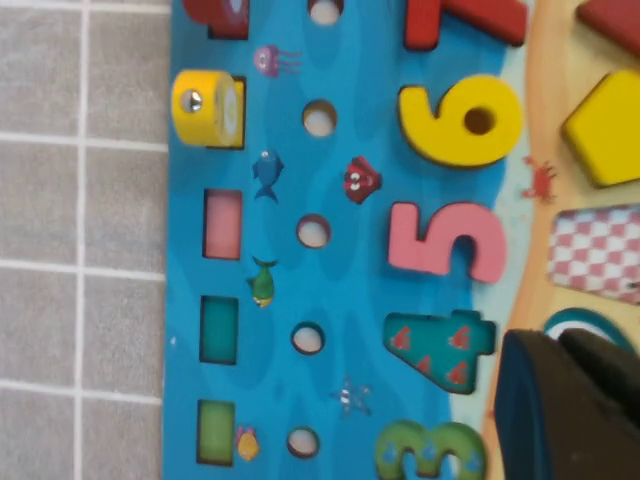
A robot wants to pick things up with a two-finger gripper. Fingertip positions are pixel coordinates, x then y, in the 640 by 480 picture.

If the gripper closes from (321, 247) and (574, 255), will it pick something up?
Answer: Yes

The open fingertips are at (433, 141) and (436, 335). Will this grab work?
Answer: No

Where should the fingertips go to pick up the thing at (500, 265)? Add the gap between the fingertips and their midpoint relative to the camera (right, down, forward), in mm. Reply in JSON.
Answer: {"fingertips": [[321, 279], [577, 206]], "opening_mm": 87, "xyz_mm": [41, -1, 205]}

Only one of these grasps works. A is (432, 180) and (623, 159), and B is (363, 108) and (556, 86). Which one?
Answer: B

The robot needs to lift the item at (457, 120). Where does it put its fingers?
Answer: [[367, 137], [555, 114]]

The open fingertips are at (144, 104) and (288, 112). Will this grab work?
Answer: Yes

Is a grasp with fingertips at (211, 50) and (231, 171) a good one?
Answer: Yes

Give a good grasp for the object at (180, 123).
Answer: [[163, 112], [270, 112]]

